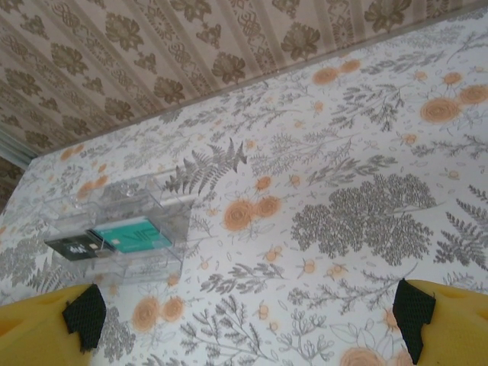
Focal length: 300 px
[request] Determine if the dark card at (76, 248) is positioned left of the end effector. Return a boolean.
[reply] true
[request] Straight-line distance, gripper fingertips to the teal card at (131, 235)? Measure in inches. Roughly is fine.
[reply] roughly 13 inches
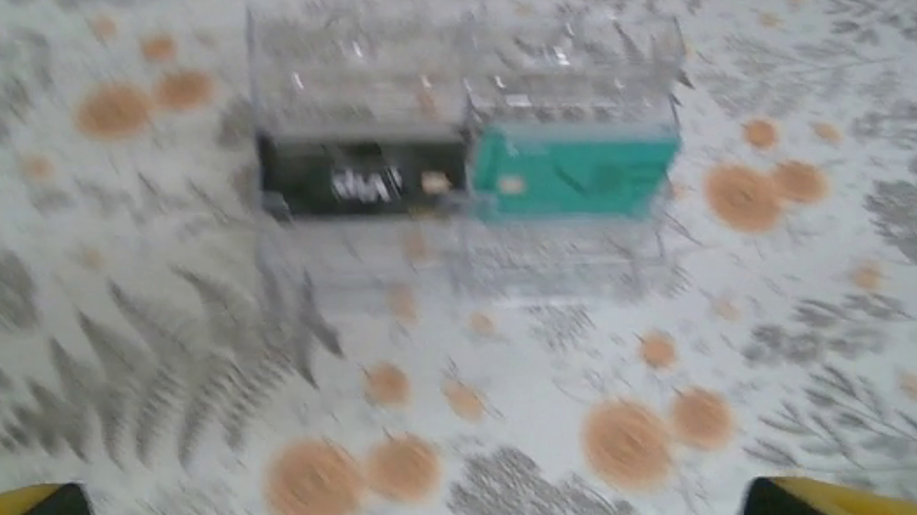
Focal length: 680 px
[request] Determine if the black card at (360, 177) is positioned left of the end effector. Return a boolean.
[reply] true
[request] Straight-line distance, gripper fingertips to the teal card at (570, 173)? Measure in inches. Roughly is fine.
[reply] roughly 10 inches
